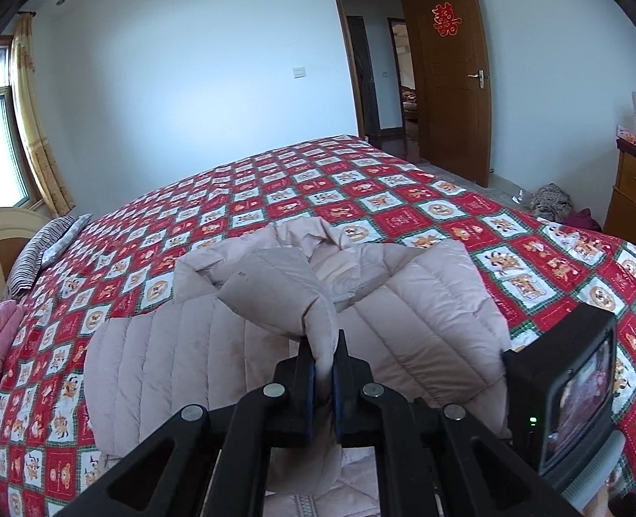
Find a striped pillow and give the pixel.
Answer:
(31, 253)

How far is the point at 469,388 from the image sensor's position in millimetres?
186

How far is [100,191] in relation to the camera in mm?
1701

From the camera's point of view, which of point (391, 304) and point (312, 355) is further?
point (391, 304)

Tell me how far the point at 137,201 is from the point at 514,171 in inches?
100.59

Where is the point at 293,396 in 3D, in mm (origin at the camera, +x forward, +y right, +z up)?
(72, -7, -41)

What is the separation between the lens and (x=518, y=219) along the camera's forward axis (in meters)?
0.43

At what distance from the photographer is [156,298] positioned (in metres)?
0.42

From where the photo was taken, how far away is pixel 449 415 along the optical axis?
0.06m

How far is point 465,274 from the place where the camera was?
0.27 m

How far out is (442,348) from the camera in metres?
0.22

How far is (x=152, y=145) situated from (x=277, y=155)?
137.4 cm

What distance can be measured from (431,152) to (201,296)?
2779mm

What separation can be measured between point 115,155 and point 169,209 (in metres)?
1.55

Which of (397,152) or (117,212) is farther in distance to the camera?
(397,152)

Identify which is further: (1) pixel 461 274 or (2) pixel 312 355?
(1) pixel 461 274

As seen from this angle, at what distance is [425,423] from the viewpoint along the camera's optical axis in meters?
0.06

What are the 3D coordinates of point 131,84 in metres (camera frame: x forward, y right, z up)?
(1.370, -1.475, 1.402)
